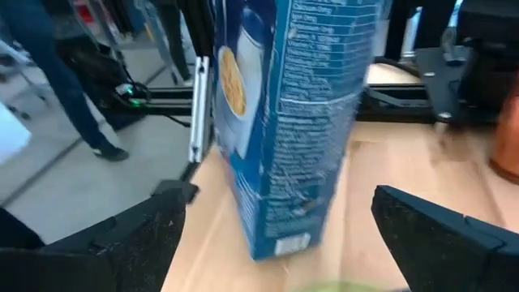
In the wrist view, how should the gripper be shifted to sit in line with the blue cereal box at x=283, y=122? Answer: 0.2 in right, then 0.7 in up
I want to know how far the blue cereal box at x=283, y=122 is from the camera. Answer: 5.8 in
